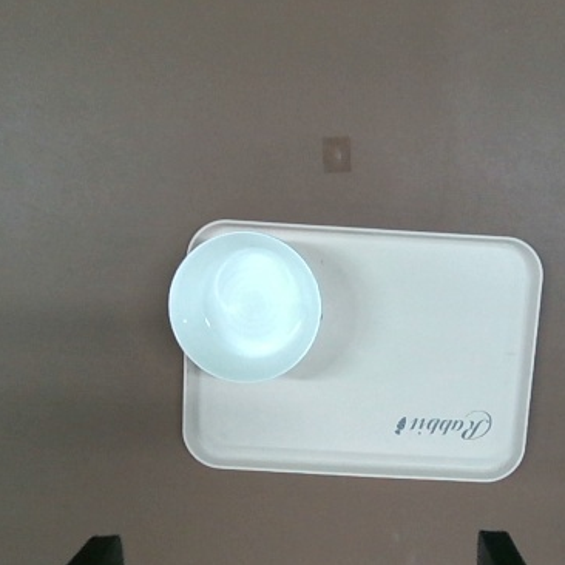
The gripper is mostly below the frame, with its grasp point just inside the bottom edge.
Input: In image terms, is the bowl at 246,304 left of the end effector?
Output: Yes
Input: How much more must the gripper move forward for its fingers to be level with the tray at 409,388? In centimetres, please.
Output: 36.9 cm
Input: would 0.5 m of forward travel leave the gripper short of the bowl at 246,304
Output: No
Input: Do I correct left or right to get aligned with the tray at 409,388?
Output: Right
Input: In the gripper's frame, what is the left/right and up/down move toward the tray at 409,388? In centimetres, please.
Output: 7.1 cm right, 3.2 cm down
